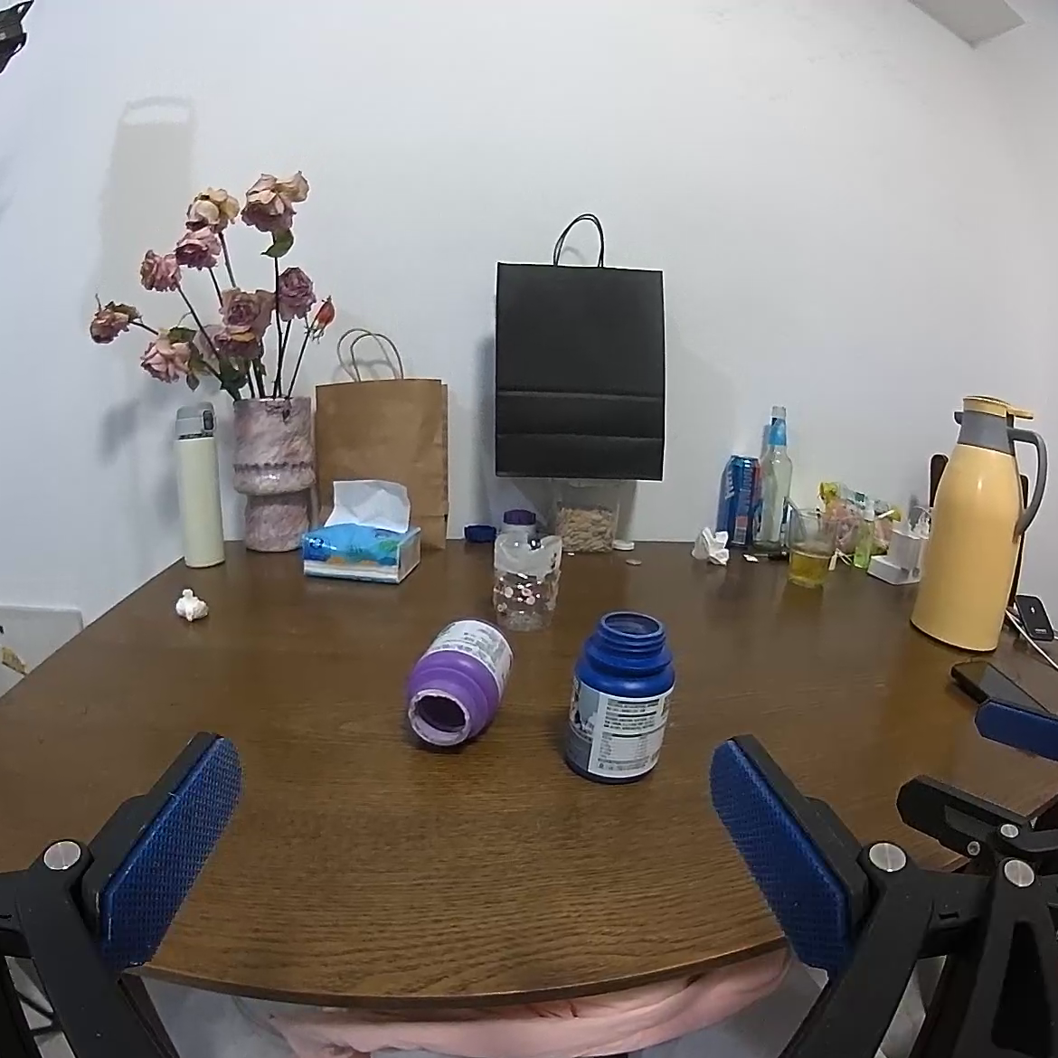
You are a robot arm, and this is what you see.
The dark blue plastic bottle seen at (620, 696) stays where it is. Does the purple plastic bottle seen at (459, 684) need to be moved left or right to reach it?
right
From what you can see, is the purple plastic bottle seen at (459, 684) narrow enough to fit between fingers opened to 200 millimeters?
yes
